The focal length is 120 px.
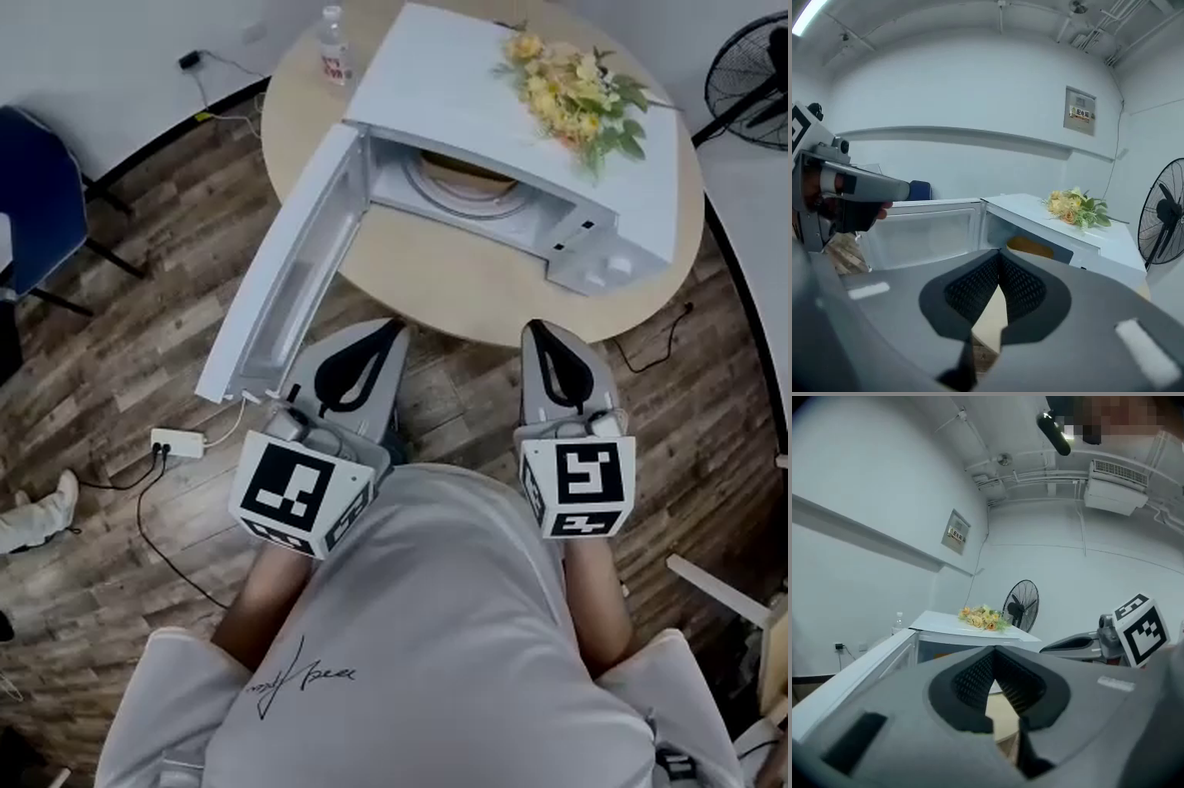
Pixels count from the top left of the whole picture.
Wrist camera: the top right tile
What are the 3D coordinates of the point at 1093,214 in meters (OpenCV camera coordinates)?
(0.251, 0.048, 0.239)

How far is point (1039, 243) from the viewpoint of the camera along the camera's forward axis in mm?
463

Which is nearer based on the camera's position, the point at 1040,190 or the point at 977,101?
the point at 977,101

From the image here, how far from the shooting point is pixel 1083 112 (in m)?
1.057

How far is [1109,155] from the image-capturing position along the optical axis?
1.099 meters

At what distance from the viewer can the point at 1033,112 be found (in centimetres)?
113.0

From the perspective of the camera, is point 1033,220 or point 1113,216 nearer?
point 1033,220

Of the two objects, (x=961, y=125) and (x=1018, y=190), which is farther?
(x=1018, y=190)

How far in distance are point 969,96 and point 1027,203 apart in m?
1.397

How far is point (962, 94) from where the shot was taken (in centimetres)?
116.4

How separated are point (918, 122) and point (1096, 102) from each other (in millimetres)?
2239

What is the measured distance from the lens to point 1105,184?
117.2 cm

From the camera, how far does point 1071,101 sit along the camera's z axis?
1053 mm

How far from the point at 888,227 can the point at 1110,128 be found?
2162 millimetres

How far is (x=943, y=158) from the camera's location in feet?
4.829

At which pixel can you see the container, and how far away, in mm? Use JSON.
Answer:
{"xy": [1027, 248], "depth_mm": 466}

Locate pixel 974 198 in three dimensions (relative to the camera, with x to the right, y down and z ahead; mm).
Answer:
(-45, 10, 410)

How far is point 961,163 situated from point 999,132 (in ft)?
1.869
